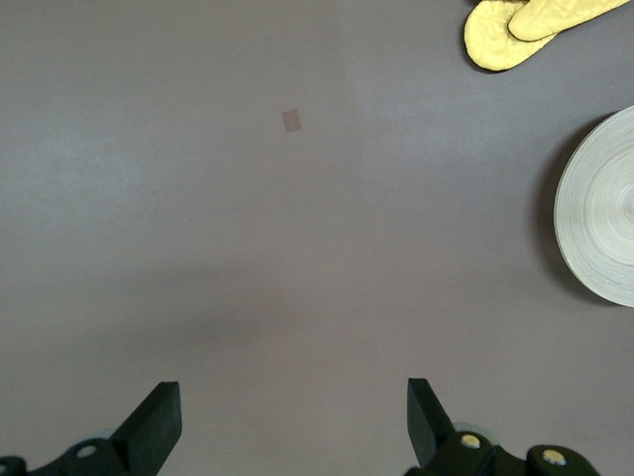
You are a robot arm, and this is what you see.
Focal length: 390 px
**Question:** Estimate the camera's range to the point at (x=440, y=131).
[A] 74.4 inches [B] 12.2 inches [C] 40.7 inches [D] 22.2 inches
**Answer:** D

**Question:** Length of the straight line joining the point at (x=65, y=212) and the point at (x=49, y=219)?
[A] 0.6 inches [B] 1.2 inches
**Answer:** B

**Question:** Give the depth of the point at (x=326, y=219) relative to the camera.
[A] 23.0 inches [B] 47.3 inches [C] 97.2 inches
**Answer:** A

**Question:** how far between the point at (x=440, y=131) and the point at (x=326, y=219)
[A] 18.2 inches [B] 8.4 inches
**Answer:** B

